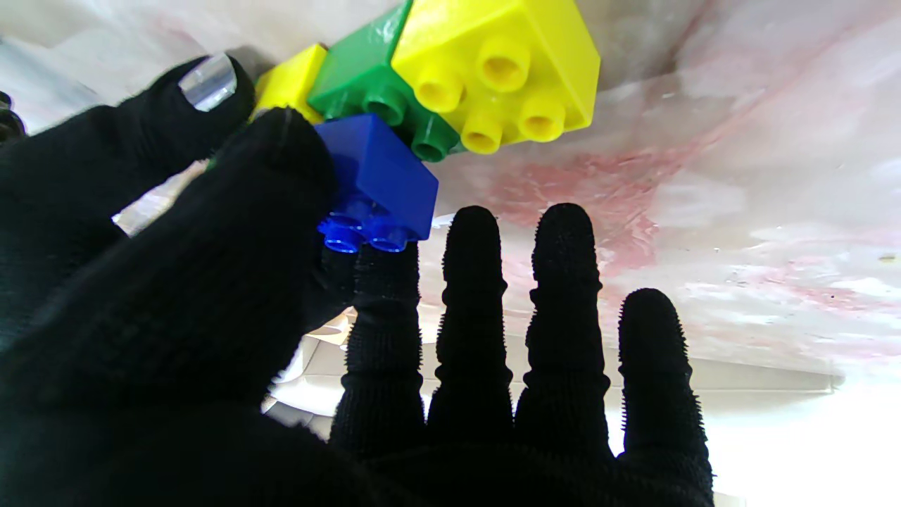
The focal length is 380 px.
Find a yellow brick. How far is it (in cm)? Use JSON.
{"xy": [495, 60], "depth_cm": 7.2}
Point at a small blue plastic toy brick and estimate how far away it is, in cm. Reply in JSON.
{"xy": [383, 210], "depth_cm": 10.4}
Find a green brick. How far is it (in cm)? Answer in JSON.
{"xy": [361, 86], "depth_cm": 9.7}
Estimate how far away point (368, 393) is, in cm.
13.1
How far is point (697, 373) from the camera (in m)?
0.39
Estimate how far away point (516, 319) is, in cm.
40.5
